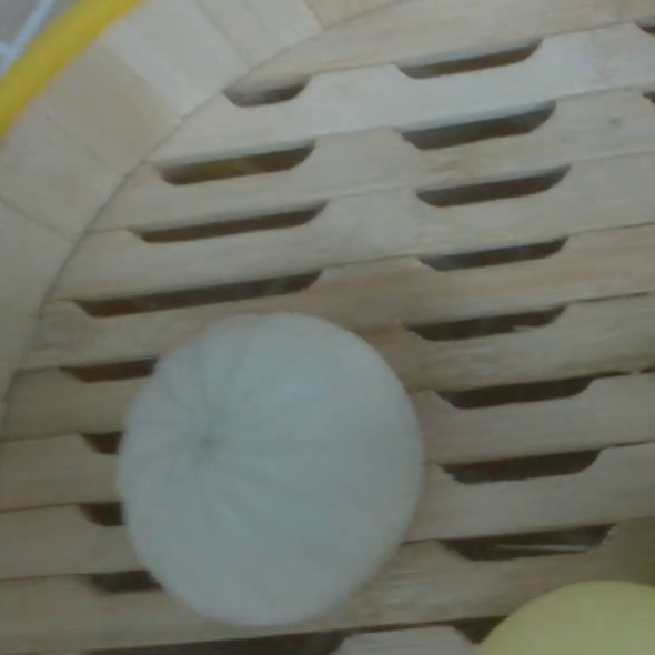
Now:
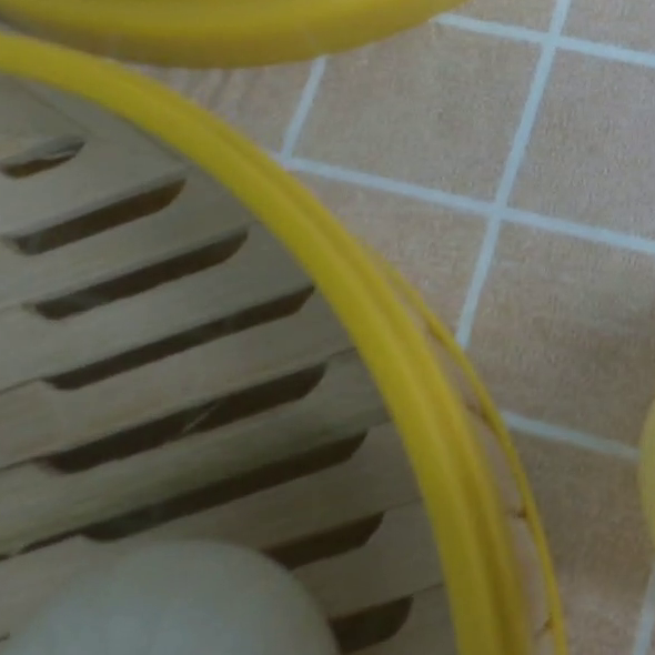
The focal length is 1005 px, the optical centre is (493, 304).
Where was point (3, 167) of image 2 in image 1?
[641, 24]
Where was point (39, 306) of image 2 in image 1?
out of view
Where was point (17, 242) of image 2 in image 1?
[649, 94]
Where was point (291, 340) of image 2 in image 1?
out of view
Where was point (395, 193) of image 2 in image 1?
out of view
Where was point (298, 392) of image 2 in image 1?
out of view
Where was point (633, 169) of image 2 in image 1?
out of view
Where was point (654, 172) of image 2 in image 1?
out of view
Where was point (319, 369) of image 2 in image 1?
out of view
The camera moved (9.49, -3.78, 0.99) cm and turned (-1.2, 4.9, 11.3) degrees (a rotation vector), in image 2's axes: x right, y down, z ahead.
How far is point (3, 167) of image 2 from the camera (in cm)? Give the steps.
In image 1: (641, 24)
Lens distortion: small
With the camera's turn undone = (641, 24) rotated by (1.2, -4.9, -11.3) degrees = (496, -12)
Disparity in x = 496 - 3 = 493 px
Pixels from centre = 496 - 493 = 3 px
Depth = (focal length × move right - pixels from centre × move ahead) / disparity = (1005 × 9.49 - 3 × 0.99) / 493 = (9537.45 - 2.97) / 493 = 9534.48 / 493 = 19.3 cm
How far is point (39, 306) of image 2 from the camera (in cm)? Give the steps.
In image 1: out of view, so can't triangulate
Estimated depth ≈ 18.8 cm
